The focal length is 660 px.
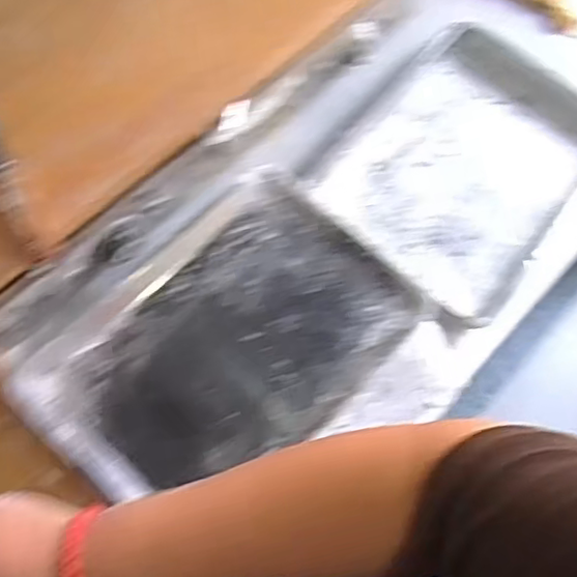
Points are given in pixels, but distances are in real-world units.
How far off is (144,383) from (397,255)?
34.1 cm

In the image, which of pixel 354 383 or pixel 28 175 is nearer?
pixel 28 175

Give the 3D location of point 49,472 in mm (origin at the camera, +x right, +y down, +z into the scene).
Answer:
(-241, 186, 675)

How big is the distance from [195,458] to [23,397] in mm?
166

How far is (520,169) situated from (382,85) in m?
0.212

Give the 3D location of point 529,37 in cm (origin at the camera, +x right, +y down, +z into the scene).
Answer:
(36.9, -38.3, 98.3)

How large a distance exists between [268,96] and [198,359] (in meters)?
0.284

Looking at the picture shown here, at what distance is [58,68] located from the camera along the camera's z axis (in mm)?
633

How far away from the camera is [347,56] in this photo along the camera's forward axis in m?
0.835

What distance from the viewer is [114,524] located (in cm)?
38.9

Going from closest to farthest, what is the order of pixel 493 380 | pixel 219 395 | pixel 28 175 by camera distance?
pixel 28 175 < pixel 219 395 < pixel 493 380

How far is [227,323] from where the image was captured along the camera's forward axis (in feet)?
2.122

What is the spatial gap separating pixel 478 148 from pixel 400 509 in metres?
0.620

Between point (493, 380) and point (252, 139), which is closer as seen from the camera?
point (252, 139)

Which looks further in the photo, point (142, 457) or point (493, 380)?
point (493, 380)

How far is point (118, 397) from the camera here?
0.612 metres

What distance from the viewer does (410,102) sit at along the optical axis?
0.882m

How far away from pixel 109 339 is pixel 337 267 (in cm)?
23.4

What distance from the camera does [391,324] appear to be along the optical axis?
2.117 ft

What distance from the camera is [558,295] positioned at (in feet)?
5.275

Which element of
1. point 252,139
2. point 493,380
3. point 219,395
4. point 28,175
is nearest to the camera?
point 28,175

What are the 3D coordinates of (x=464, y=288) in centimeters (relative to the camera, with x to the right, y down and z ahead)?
(20.3, 0.0, 75.3)

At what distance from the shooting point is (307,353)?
638 millimetres
